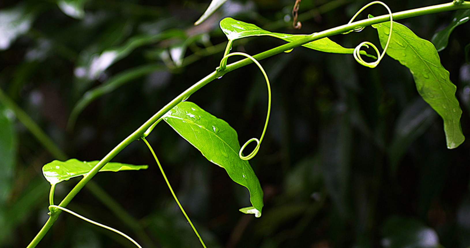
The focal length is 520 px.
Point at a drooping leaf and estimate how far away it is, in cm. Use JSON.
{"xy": [255, 30], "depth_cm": 28.6}
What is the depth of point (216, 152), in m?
0.288
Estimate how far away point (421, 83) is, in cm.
31.9
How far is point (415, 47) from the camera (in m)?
0.304
